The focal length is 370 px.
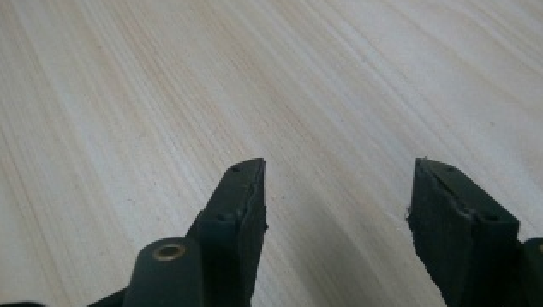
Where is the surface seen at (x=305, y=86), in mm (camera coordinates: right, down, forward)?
(14, -27, 152)

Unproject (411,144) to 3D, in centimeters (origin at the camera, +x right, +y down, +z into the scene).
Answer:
(5.2, -0.3, 13.4)

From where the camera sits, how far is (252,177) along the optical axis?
3.52 inches

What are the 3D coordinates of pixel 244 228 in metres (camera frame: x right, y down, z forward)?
(-0.005, 0.015, 0.074)

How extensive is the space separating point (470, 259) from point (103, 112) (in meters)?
0.151

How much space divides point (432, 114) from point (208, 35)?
10.2 cm

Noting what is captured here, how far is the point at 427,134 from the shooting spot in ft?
0.442

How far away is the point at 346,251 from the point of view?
125 millimetres

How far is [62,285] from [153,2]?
12.8cm

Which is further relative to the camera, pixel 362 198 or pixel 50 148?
pixel 50 148

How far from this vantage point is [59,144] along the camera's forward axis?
0.163m

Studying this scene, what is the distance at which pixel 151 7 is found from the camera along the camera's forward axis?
0.183 m

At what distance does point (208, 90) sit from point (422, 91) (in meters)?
0.087

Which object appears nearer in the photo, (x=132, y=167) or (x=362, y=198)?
(x=362, y=198)

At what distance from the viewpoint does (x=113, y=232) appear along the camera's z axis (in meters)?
0.144

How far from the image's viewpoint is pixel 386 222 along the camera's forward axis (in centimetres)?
12.6

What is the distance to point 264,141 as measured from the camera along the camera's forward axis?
14.6cm

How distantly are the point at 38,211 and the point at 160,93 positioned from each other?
66mm

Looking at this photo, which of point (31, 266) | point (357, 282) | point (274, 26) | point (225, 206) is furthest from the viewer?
point (274, 26)

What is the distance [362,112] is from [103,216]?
0.107m

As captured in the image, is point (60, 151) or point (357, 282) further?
point (60, 151)

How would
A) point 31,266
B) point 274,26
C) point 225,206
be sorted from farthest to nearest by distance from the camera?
point 274,26 > point 31,266 > point 225,206

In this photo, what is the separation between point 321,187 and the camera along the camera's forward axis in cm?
13.5
